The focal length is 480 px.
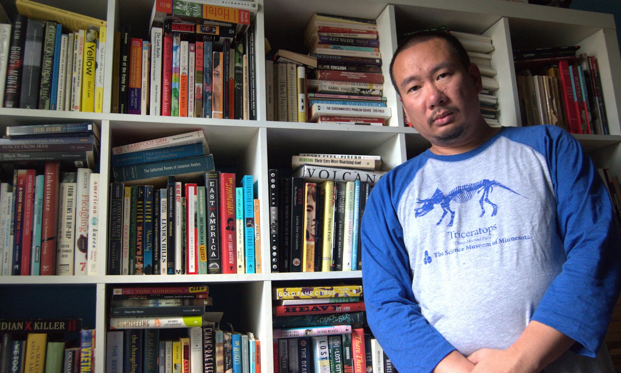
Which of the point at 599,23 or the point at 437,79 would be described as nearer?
the point at 437,79

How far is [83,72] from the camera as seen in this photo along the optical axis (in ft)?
4.26

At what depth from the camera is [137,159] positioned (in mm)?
1324

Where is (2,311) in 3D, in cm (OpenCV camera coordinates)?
(-93, 38, 145)

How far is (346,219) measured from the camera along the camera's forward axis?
4.60 feet

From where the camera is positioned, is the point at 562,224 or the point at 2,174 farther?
the point at 2,174

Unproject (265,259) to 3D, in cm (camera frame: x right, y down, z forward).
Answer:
(-12, 19, 127)

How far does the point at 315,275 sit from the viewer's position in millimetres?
1313

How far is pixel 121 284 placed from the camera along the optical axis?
1.25 m

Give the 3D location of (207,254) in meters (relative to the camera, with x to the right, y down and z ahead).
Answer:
(-0.27, 0.18, 1.28)

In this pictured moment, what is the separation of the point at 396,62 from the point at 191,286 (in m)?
0.82

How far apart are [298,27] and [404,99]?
613mm

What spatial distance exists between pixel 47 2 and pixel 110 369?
1073 mm

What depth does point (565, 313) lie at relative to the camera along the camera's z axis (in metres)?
0.91

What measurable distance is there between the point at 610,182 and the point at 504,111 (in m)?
0.44

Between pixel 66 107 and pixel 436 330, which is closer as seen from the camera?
pixel 436 330

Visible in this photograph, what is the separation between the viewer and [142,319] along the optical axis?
1215 mm

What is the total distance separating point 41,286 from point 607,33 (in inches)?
81.5

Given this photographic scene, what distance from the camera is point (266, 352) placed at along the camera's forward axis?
1.25 meters

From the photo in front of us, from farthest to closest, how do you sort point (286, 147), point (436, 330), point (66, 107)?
point (286, 147) → point (66, 107) → point (436, 330)

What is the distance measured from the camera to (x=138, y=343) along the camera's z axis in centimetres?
122

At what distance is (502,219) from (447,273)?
0.17 meters

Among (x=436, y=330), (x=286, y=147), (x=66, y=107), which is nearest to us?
(x=436, y=330)
